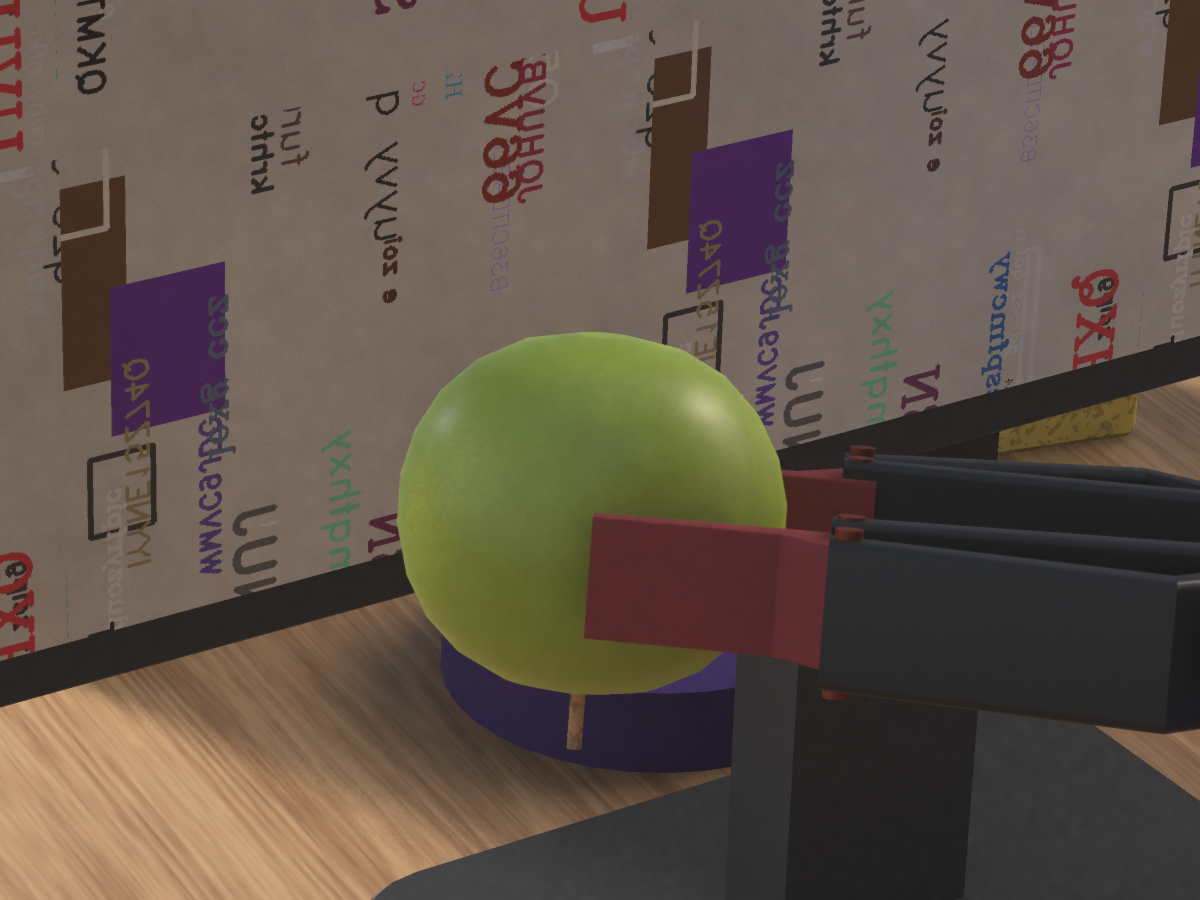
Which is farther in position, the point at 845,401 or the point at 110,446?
the point at 845,401

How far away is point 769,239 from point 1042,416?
104mm

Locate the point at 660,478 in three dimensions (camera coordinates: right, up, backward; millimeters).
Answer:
(10, -5, -799)

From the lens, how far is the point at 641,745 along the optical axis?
50.66 inches

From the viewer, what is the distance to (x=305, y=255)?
101.7 centimetres

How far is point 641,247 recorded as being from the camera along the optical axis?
106.7 centimetres

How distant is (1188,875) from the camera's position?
1.235 meters

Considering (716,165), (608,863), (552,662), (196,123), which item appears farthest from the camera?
(608,863)

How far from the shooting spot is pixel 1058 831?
125.2 centimetres

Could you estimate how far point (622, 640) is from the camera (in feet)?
2.598

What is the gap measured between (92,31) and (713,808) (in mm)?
361

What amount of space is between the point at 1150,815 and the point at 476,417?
49.0cm

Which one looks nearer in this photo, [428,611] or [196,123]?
[428,611]

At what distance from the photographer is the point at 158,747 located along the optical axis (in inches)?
50.95

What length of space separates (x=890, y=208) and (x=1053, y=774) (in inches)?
9.01

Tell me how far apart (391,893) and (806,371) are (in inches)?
7.60

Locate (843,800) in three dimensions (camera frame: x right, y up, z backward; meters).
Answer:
(0.059, -0.084, -1.185)

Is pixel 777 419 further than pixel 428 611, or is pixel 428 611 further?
pixel 777 419

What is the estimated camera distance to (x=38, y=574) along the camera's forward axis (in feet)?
3.323

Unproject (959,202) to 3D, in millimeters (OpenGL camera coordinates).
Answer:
(81, 56, -1113)

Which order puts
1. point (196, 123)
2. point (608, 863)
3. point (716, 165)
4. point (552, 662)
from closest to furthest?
point (552, 662) < point (196, 123) < point (716, 165) < point (608, 863)

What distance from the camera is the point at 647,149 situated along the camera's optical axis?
1.056 meters

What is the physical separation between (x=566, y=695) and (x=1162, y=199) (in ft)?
0.758
